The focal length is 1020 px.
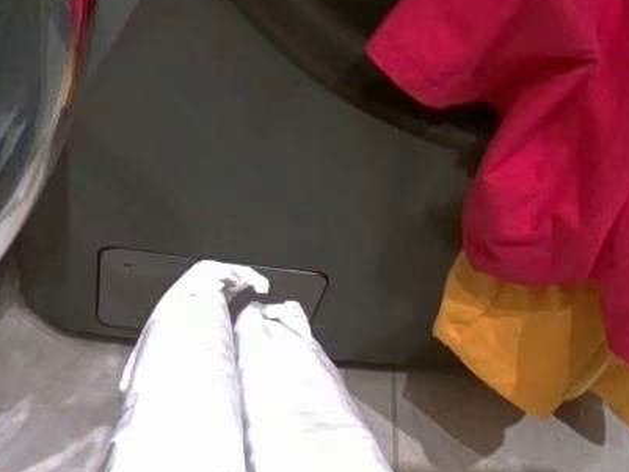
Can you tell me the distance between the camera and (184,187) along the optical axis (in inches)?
25.94

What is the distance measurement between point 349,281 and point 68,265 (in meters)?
0.203

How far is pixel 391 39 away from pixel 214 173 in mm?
155

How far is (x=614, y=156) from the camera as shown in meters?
0.552

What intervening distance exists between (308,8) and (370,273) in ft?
0.762

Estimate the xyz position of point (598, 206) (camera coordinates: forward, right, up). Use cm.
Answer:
(56.6, 14.3, 1.3)

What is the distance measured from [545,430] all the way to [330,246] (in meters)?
0.282

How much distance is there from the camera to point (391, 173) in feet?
2.133

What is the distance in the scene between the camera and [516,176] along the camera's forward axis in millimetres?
577

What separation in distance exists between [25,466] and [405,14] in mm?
448

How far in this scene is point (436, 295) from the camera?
770 mm

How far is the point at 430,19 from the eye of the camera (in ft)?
1.751

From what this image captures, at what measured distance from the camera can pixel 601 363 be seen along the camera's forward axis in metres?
0.707

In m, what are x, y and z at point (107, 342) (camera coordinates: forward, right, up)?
(0.835, -0.170, -0.088)

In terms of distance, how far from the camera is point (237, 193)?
66.5 cm

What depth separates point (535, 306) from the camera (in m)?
0.682

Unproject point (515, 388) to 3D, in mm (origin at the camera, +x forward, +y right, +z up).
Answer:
(697, 130, -102)
